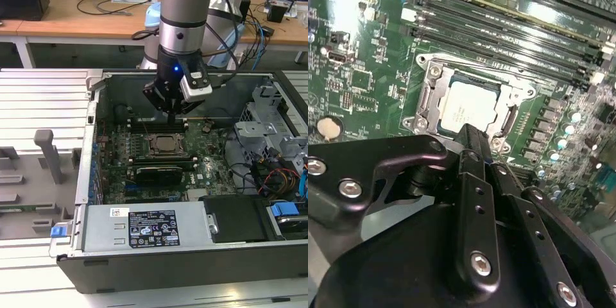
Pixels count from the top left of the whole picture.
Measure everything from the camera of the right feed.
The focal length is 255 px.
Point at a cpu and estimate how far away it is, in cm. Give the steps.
Position in the image: (468, 109)
Opposite edges: (441, 102), (495, 117)
Size in pixels = sqrt((495 - 441)^2 + (117 - 102)^2) = 56 px
Physical size: about 4.8 cm
Depth = focal length * physical size / size in pixels = 255 * 4.8 / 56 = 21.9 cm
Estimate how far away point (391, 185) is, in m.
0.097
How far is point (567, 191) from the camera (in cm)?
26.8
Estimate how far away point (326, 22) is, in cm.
19.1
